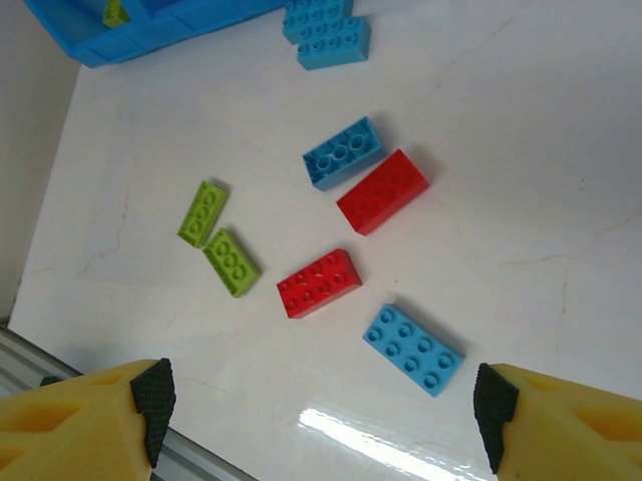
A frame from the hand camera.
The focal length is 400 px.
Q: Mirror the photo across its vertical centre line. From the green brick near column 237, row 271, which way is the red lego near column 395, row 182 now, left or right? Return JSON.
A: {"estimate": "left"}
Q: For someone standing across from the camera and looking straight back at it, is the blue brick near column 408, row 346 to the left or right of the green brick near column 237, row 271? Return JSON.
A: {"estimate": "left"}
